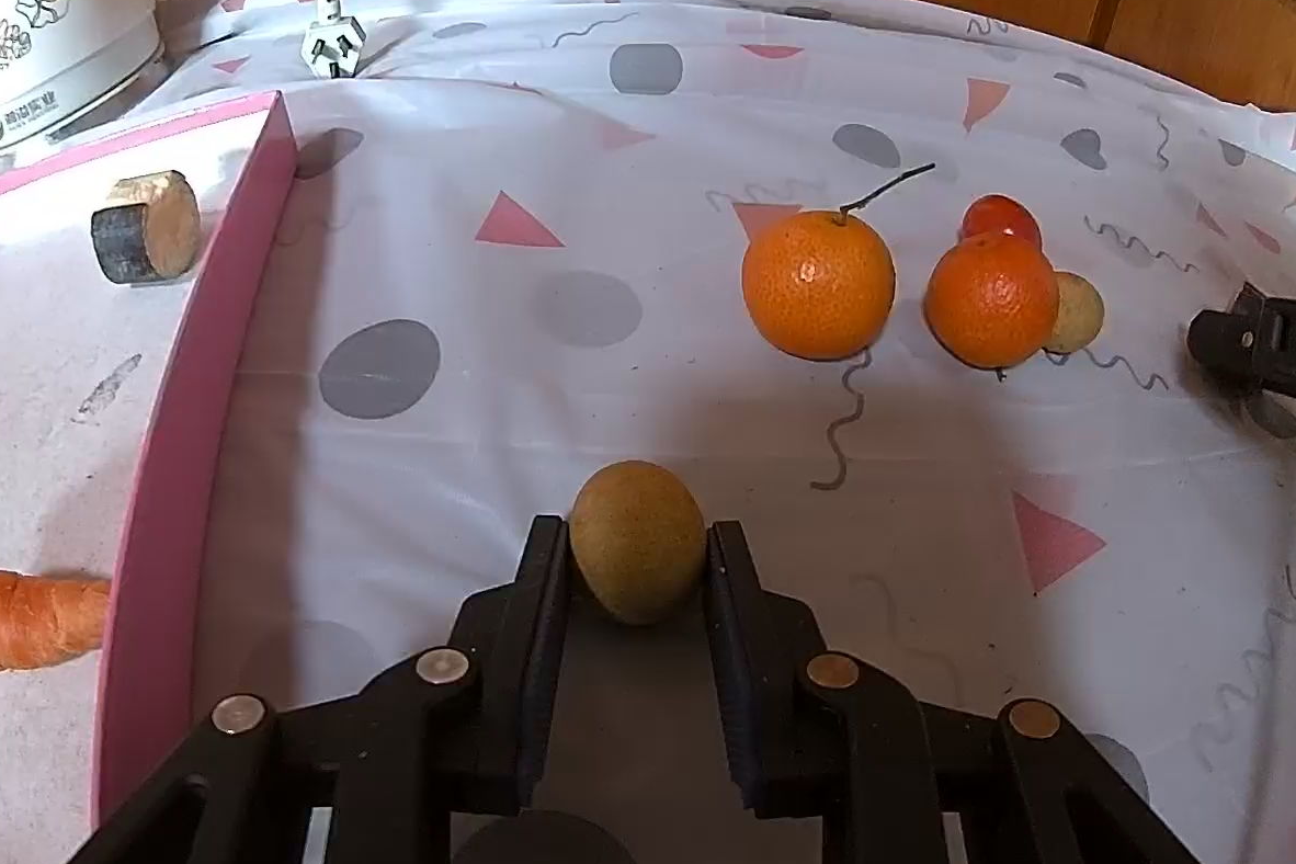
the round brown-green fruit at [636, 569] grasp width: 23 millimeters
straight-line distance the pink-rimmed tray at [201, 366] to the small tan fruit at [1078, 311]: 228 millimeters
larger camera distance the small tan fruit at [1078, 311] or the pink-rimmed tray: The small tan fruit
